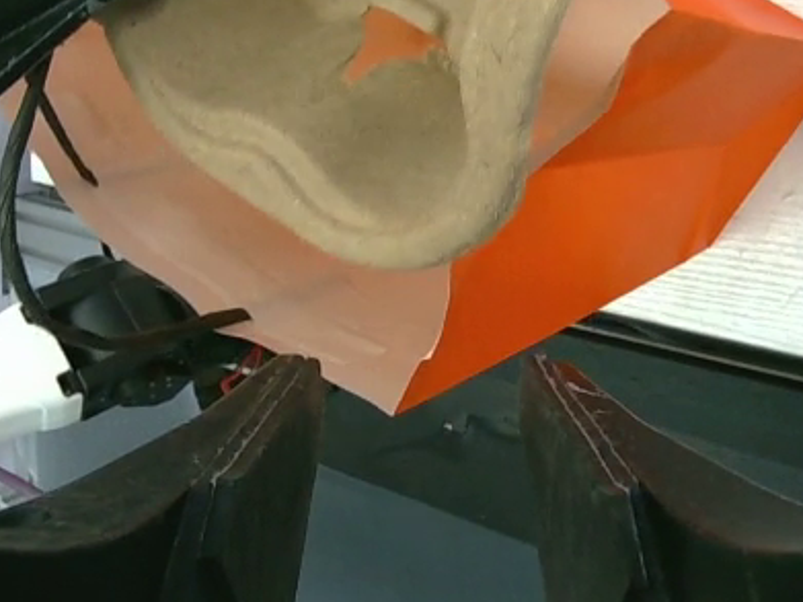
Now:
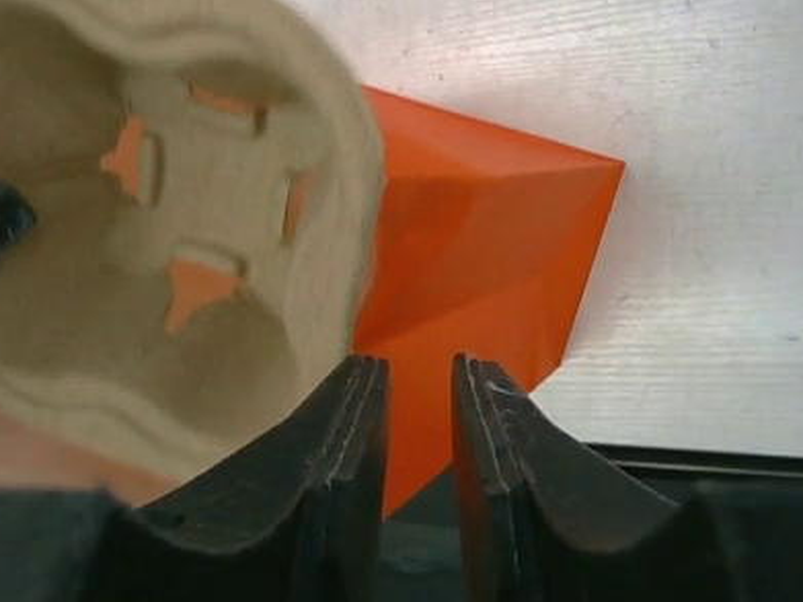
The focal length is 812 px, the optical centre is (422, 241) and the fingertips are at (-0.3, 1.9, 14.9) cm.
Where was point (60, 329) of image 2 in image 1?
[234, 59]
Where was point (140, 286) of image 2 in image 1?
[328, 29]
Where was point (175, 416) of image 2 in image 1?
[329, 175]
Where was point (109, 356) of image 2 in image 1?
[277, 96]
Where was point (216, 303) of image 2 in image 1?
[405, 61]
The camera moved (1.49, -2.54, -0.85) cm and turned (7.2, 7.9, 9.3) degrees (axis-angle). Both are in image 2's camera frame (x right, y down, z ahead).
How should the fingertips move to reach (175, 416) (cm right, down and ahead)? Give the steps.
Same point in image 1: (329, 175)
Lens distortion: small
Corrected for the turn = (329, 175) rotated by (-7.2, -7.9, -9.3) degrees = (212, 302)
Parallax in y = 302 - 416 = -114 px
Pixels from centre = 302 - 241 = 61 px
Depth = (focal length * move down - pixels from centre * move ahead) / parallax = (812 * (-2.54) - 61 * (-0.85)) / (-114) = (-2062.48 - (-51.85)) / (-114) = -2010.63 / (-114) = 17.6 cm
Right of the camera = (x - centre x) * depth / focal length = (175 - 422) * 17.6 / 812 = -5.4 cm
Down from the camera = (y - centre y) * depth / focal length = (416 - 241) * 17.6 / 812 = 3.8 cm
Offset = (right, down, depth) - fingertips = (-5.4, 3.8, 17.6) - (-0.3, 1.9, 14.9) = (-5.1, 1.9, 2.7) cm
Between the fingers? no
